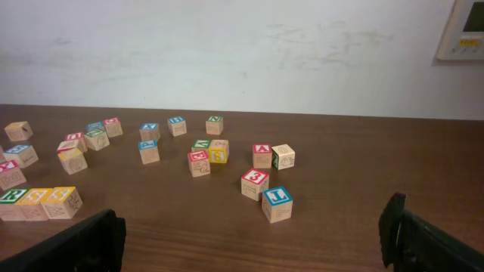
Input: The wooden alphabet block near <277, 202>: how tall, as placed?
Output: Its top is 3.2 centimeters up.
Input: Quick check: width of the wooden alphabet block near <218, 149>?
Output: About 3.4 centimeters.
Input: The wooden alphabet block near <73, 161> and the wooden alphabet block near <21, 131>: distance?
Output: Best guess: 21.2 centimeters.
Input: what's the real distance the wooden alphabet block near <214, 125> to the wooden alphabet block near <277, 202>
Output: 25.9 centimeters or so.
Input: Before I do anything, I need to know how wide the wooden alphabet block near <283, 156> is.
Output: Approximately 3.7 centimeters.
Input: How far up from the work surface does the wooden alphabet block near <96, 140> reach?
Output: I'd say 3.1 centimeters.
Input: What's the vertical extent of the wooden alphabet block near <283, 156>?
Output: It stands 3.1 centimeters high.
